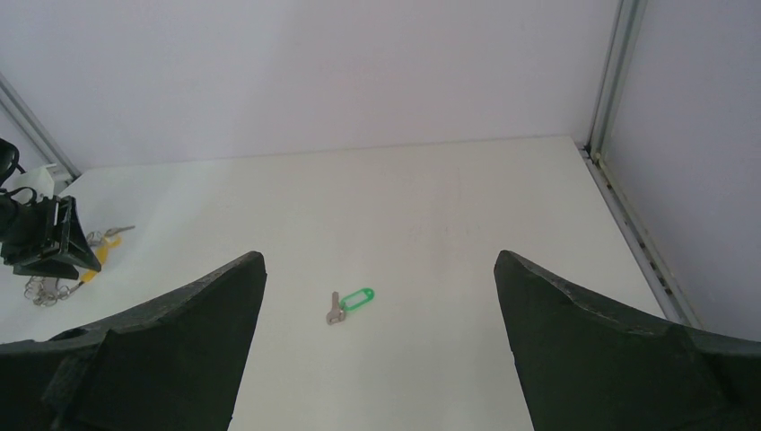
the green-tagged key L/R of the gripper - Left
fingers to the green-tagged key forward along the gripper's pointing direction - 155 millimeters
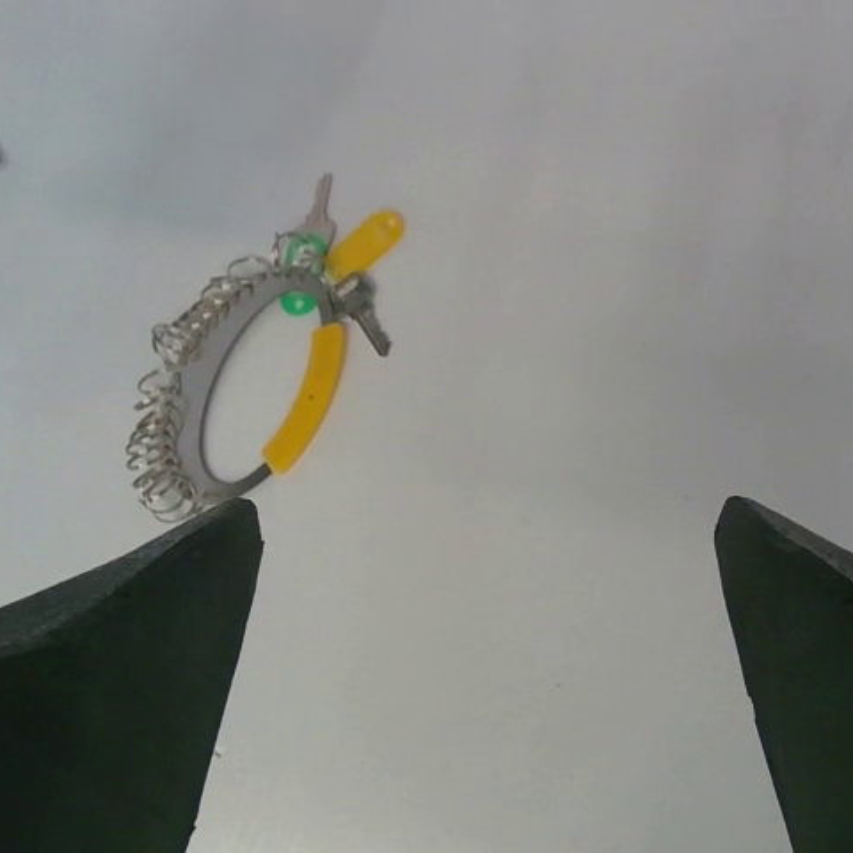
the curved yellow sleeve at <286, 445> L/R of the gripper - Left
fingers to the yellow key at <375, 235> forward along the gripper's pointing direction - 259 millimeters
